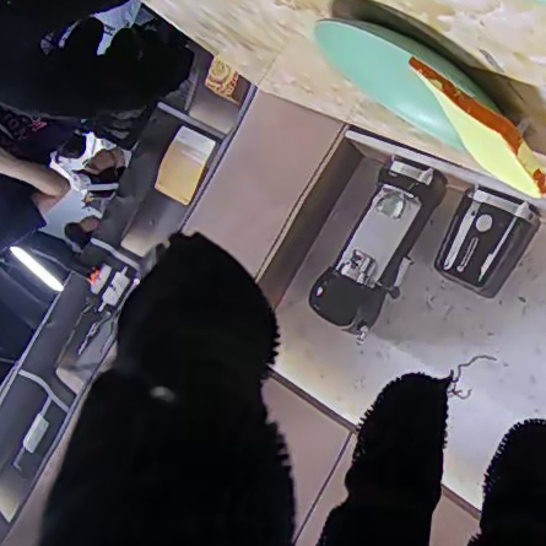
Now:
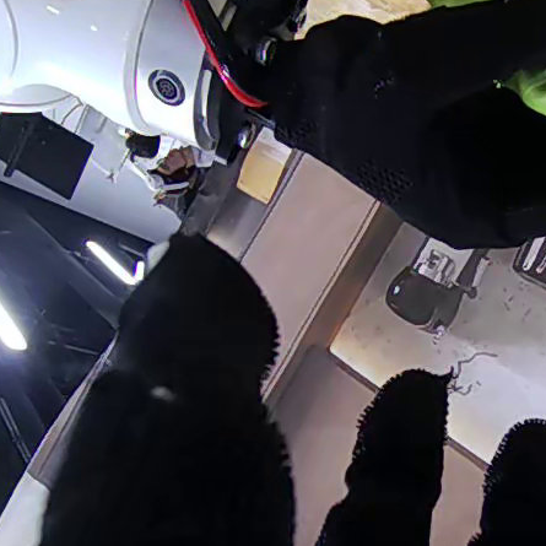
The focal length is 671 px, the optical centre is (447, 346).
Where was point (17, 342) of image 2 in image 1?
out of view
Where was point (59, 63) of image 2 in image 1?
moved
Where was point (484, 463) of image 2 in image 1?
hidden
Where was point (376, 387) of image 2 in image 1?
[299, 389]
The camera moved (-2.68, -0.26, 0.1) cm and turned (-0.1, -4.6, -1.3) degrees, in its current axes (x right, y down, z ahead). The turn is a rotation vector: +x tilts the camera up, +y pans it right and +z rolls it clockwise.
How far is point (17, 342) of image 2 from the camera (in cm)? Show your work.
In image 1: out of view, so can't triangulate
Estimated depth: about 410.1 cm
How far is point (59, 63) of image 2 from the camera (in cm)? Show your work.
In image 1: it moved, so can't triangulate
Estimated depth: about 22.7 cm
